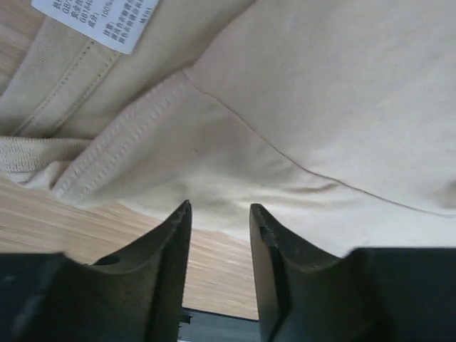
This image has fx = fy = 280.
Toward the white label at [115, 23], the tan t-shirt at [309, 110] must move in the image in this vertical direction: up.
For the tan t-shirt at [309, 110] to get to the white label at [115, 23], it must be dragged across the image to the left.
